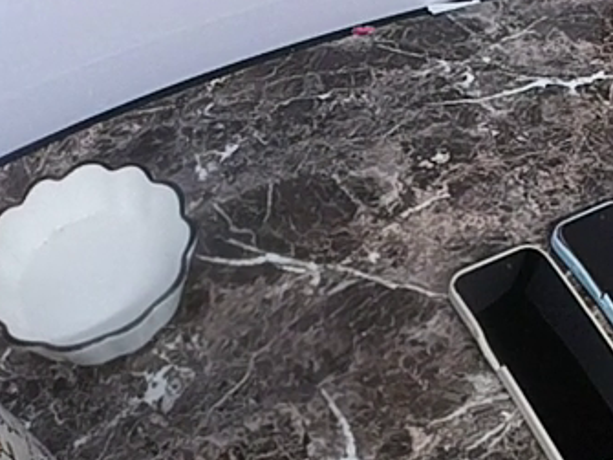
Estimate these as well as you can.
The desk @ column 365, row 422 has a depth from the camera of 33.8 centimeters.
Judging by eye, pixel column 72, row 367 is 36.0 centimeters from the camera.
The camera depth at pixel column 127, row 431 is 33.4 centimeters.
Between pixel column 57, row 219 and pixel column 125, row 17, the one closer to the camera is pixel column 57, row 219.
Along the camera's viewing axis, pixel column 319, row 6 is 56.8 centimeters out.
The camera depth at pixel column 63, row 140 is 48.6 centimeters.
Judging by eye, pixel column 586, row 28 is 59.8 centimeters from the camera.
Measured in 3D, the distance from the desk @ column 365, row 422 to pixel column 125, row 17 is 36.0 centimeters.
